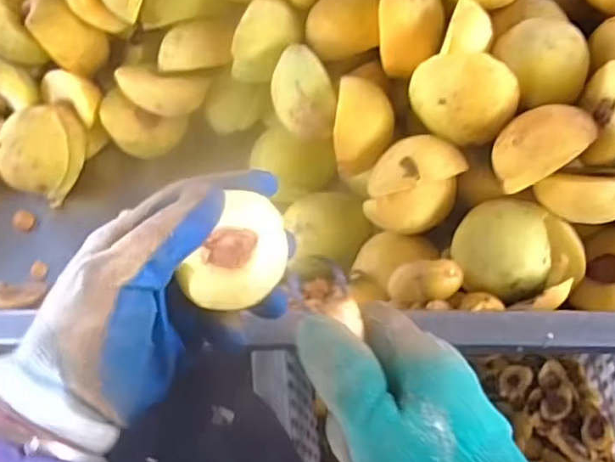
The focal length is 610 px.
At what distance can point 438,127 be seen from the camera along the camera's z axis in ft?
1.207

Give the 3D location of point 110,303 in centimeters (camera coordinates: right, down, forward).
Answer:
(-8.0, 3.0, 26.8)

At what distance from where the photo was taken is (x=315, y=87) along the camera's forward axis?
0.403m

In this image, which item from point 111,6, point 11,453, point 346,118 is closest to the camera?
point 11,453

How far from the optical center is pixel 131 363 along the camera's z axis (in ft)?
0.948

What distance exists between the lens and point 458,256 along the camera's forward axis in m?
0.379

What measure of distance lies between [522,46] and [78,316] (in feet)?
0.950

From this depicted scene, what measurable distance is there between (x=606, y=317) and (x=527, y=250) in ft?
0.189

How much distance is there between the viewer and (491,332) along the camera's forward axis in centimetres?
34.2

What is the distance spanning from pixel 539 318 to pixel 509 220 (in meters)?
0.062

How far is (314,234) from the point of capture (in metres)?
0.417

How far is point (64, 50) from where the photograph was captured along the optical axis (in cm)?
49.9

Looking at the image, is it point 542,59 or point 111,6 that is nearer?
point 542,59

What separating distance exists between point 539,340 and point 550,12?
214 millimetres

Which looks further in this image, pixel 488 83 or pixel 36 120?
pixel 36 120

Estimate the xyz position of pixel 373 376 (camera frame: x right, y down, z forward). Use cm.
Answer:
(2.7, 5.7, 24.1)

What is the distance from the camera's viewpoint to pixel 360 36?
1.366 ft

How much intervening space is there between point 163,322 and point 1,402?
73mm

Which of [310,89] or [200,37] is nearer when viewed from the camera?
[310,89]

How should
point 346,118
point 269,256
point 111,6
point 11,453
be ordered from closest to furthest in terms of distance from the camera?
point 11,453, point 269,256, point 346,118, point 111,6

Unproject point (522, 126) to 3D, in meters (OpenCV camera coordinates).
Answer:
(0.128, -0.062, 0.351)

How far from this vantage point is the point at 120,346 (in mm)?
278

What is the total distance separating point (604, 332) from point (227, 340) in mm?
207
